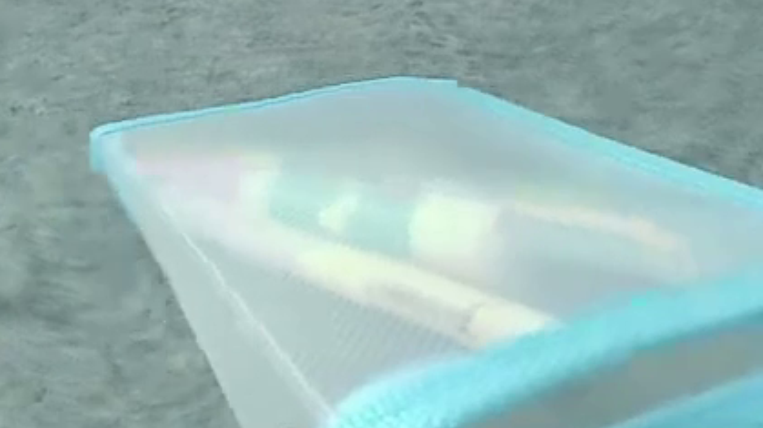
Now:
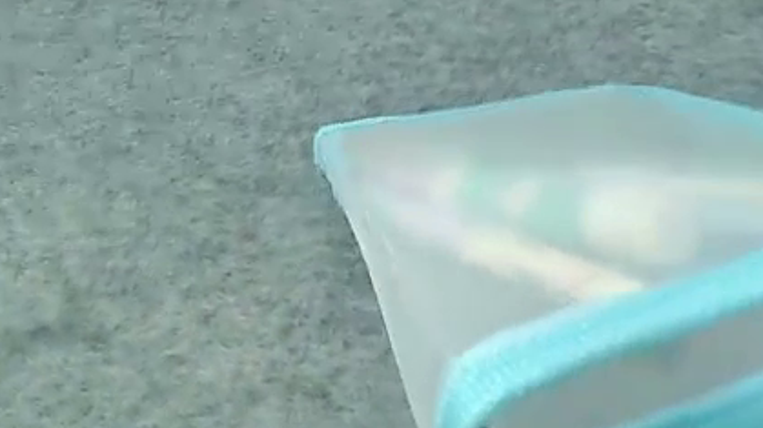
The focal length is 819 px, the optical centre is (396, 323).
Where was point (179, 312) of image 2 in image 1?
[151, 295]
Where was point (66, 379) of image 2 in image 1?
[21, 360]
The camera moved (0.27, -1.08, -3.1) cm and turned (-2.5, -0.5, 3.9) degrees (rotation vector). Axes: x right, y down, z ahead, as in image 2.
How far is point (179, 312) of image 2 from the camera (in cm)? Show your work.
Same point in image 1: (151, 295)
Lens distortion: small
Corrected for the turn = (151, 295) rotated by (2.5, 0.5, -3.9) degrees = (156, 276)
Shift in y = 276 - 312 = -36 px
Pixels from centre = 276 - 323 = -47 px
Depth = (focal length * move down - pixels from centre * move ahead) / shift = (819 * (-1.08) - (-47) * (-3.1)) / (-36) = (-884.52 - 145.7) / (-36) = -1030.22 / (-36) = 28.6 cm
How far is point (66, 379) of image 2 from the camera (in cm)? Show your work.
Same point in image 1: (21, 360)
Lens distortion: small
Corrected for the turn = (21, 360) rotated by (2.5, 0.5, -3.9) degrees = (32, 349)
Shift in x = 32 - 66 = -34 px
Pixels from centre = 32 - 396 = -364 px
Depth = (focal length * move right - pixels from centre * move ahead) / shift = (819 * 0.27 - (-364) * (-3.1)) / (-34) = (221.13 - 1128.4) / (-34) = -907.27 / (-34) = 26.7 cm
